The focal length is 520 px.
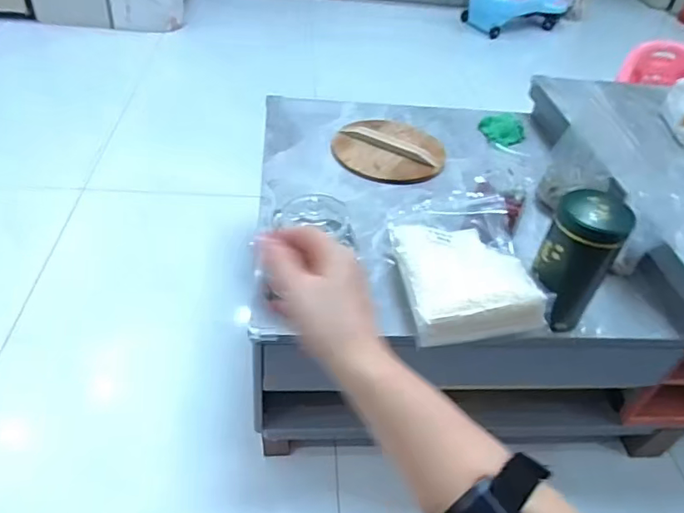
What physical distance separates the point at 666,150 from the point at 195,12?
223.4cm

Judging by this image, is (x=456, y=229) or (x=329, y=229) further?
(x=456, y=229)

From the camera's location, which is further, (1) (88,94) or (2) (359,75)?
(2) (359,75)

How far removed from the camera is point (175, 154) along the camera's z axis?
1.801 m

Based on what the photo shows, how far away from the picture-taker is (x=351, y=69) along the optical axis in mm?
2413

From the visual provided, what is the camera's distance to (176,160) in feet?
5.797

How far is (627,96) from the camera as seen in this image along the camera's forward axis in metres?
1.244

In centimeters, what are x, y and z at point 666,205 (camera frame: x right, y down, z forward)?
(50.1, -7.8, 80.9)

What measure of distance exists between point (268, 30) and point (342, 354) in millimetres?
2579

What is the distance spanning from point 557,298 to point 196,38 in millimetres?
2200

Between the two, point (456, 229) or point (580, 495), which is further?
point (580, 495)

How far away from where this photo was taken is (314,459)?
3.482ft

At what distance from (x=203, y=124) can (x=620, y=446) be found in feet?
5.481

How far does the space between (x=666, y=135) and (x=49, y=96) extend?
2.057m

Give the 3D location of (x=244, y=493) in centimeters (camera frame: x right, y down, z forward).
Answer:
(-19.1, 46.3, 102.2)

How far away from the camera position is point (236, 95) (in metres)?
2.171

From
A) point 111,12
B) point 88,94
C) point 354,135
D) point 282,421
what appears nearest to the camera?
point 282,421

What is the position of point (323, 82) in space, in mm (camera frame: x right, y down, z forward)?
(-82, -761, 2297)

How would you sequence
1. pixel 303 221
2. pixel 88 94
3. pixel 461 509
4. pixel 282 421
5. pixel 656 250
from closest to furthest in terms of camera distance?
pixel 461 509 < pixel 303 221 < pixel 656 250 < pixel 282 421 < pixel 88 94

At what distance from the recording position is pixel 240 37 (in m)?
2.492

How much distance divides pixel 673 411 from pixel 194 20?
2.453 meters

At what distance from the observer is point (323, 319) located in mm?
355

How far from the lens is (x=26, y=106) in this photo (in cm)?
194.2
